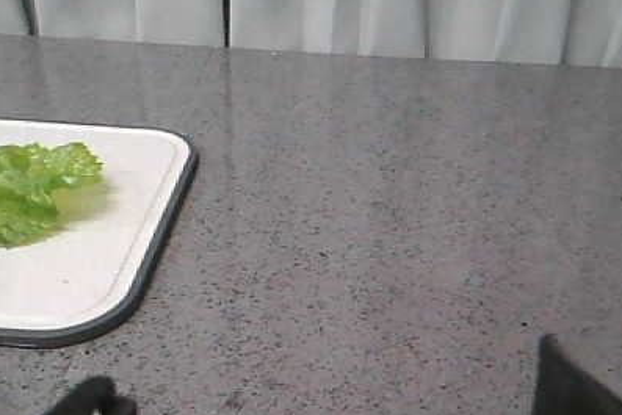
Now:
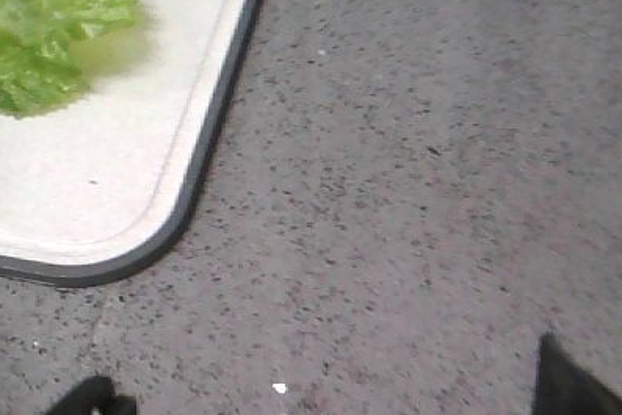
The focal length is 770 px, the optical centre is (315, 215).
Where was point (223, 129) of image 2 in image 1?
[164, 250]
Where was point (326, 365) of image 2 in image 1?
[245, 380]
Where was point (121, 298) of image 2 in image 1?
[86, 352]
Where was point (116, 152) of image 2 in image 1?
[83, 263]
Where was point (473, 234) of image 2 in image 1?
[353, 299]
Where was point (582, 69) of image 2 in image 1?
[429, 204]
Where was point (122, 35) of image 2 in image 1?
[89, 196]
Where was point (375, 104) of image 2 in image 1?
[279, 230]
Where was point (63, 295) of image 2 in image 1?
[41, 353]
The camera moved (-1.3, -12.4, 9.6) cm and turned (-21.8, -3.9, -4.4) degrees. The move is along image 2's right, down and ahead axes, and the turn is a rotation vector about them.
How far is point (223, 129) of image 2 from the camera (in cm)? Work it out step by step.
Match in image 1: (164, 250)
Lens distortion: small
Corrected for the turn = (164, 250) rotated by (21.8, 3.9, 4.4) degrees = (220, -62)
Shift in y = -62 − 129 = -191 px
Pixels from centre = -62 − 215 = -277 px
Depth = (focal length × move down − pixels from centre × move ahead) ÷ shift = (770 × (-12.4) − (-277) × 9.6) ÷ (-191) = (-9548 − (-2659.2)) ÷ (-191) = -6888.8 ÷ (-191) = 36.1 cm
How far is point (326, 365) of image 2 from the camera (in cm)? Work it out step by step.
Match in image 1: (245, 380)
Lens distortion: small
Corrected for the turn = (245, 380) rotated by (21.8, 3.9, 4.4) degrees = (297, 80)
Shift in y = 80 − 365 = -285 px
Pixels from centre = 80 − 215 = -135 px
Depth = (focal length × move down − pixels from centre × move ahead) ÷ shift = (770 × (-12.4) − (-135) × 9.6) ÷ (-285) = (-9548 − (-1296)) ÷ (-285) = -8252 ÷ (-285) = 29.0 cm
